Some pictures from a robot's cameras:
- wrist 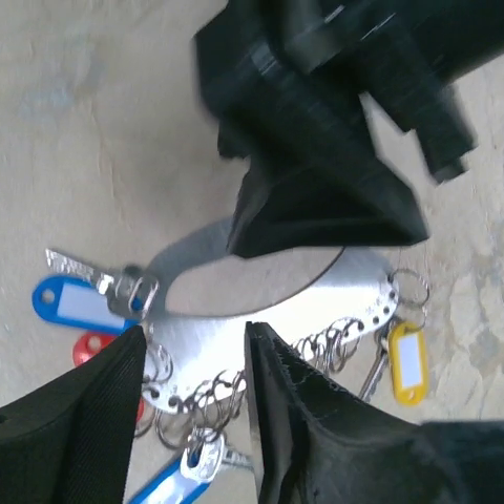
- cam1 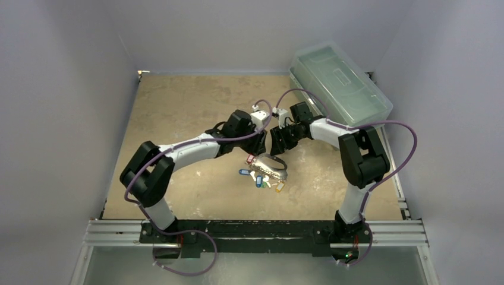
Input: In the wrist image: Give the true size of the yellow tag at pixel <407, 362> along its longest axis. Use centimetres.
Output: close to 5.1 cm
